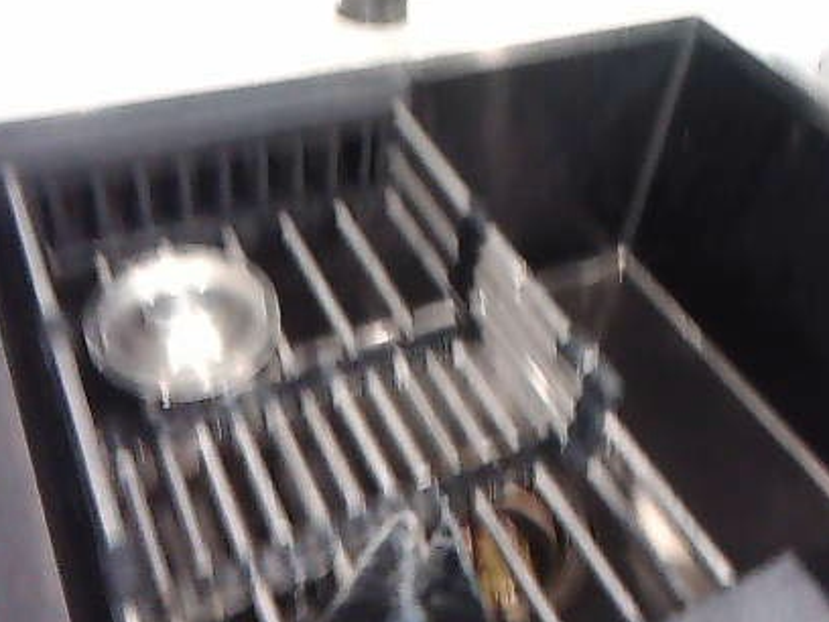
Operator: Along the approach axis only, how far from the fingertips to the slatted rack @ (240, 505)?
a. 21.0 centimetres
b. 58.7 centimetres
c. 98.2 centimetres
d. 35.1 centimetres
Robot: a. 21.0 centimetres
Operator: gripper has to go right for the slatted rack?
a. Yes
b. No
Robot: b. No
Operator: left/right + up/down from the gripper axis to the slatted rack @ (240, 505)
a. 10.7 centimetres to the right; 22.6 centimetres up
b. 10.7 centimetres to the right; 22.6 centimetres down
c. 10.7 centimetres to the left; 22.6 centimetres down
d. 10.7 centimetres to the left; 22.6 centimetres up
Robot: c. 10.7 centimetres to the left; 22.6 centimetres down
